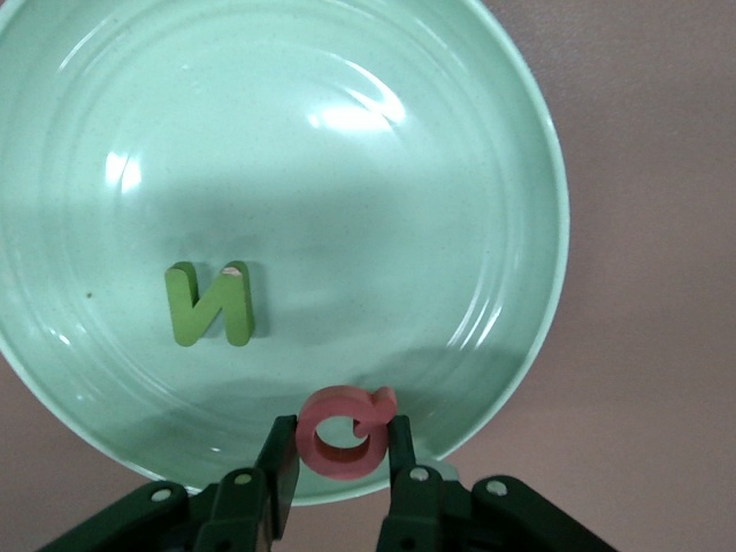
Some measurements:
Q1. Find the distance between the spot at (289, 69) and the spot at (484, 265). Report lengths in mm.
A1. 96

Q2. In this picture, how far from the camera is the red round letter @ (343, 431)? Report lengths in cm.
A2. 17.9

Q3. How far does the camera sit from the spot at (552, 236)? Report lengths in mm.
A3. 145

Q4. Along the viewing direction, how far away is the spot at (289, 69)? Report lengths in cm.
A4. 14.7

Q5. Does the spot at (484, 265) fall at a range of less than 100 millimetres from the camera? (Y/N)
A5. N

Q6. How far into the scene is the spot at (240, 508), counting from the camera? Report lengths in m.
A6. 0.101

